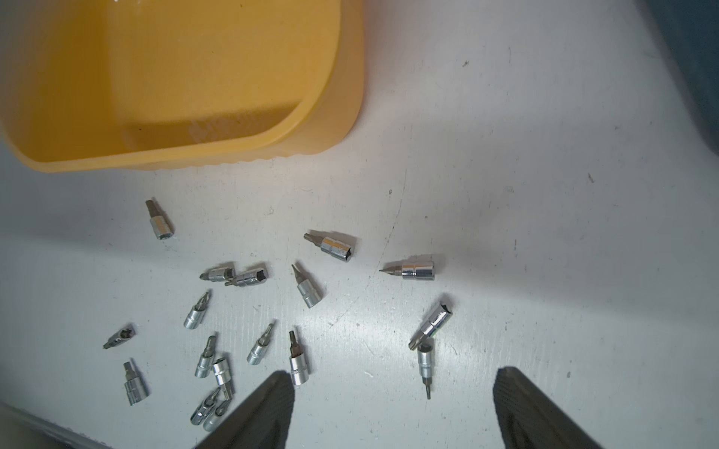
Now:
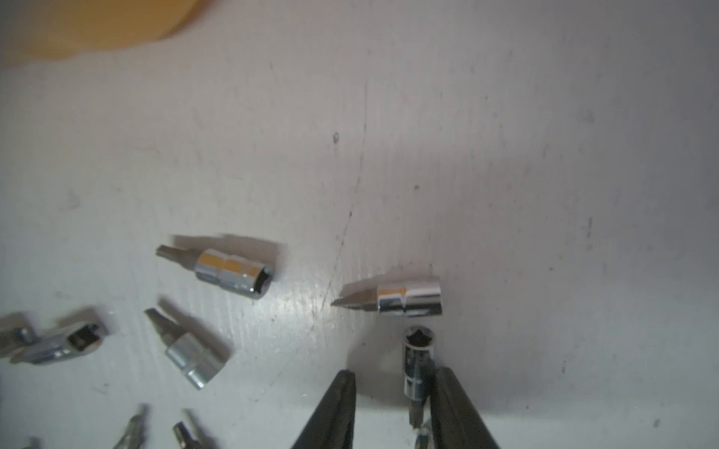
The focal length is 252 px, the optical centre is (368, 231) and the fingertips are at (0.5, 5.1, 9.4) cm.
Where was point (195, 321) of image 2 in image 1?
[310, 275]
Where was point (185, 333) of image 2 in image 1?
[306, 279]
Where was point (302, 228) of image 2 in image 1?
[370, 231]
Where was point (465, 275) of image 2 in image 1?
[448, 263]
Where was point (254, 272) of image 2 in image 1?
[346, 249]
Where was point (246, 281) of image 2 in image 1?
[342, 252]
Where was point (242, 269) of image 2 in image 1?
[341, 247]
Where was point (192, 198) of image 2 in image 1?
[322, 213]
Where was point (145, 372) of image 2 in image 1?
[280, 300]
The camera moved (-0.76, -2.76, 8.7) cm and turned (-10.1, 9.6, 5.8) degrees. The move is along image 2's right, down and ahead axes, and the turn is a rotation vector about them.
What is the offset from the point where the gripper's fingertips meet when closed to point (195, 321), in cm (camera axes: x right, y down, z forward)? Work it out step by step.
In image 1: (310, 275)
Lens distortion: small
With the camera's turn undone = (310, 275) rotated by (10.1, -9.6, -5.8) degrees = (268, 239)
Shift in y = 239 - 321 = -82 px
Pixels from centre = 239 - 231 = 8 px
Depth = (focal length · move down - pixels from centre · move ahead) / shift = (252 · (-2.76) - 8 · 8.7) / (-82) = (-695.52 - 69.6) / (-82) = -765.12 / (-82) = 9.3 cm
Right of the camera ≈ -6.5 cm
Down from the camera ≈ 3.1 cm
From the fingertips = (right, down, depth) - fingertips = (-6.5, 3.1, 9.3) - (0.5, 5.1, 9.4) = (-7.0, -2.0, -0.1) cm
Between the fingers? no
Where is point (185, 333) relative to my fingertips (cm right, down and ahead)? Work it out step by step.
In image 1: (306, 279)
Lens distortion: small
With the camera's turn undone = (306, 279) rotated by (10.1, -9.6, -5.8) degrees = (264, 244)
Shift in y = 244 - 333 = -89 px
Pixels from centre = 244 - 231 = 13 px
Depth = (focal length · move down - pixels from centre · move ahead) / shift = (252 · (-2.76) - 13 · 8.7) / (-89) = (-695.52 - 113.1) / (-89) = -808.62 / (-89) = 9.1 cm
Right of the camera ≈ -6.7 cm
Down from the camera ≈ 3.5 cm
From the fingertips = (right, down, depth) - fingertips = (-6.7, 3.5, 9.1) - (0.5, 5.1, 9.4) = (-7.2, -1.6, -0.3) cm
Between the fingers? no
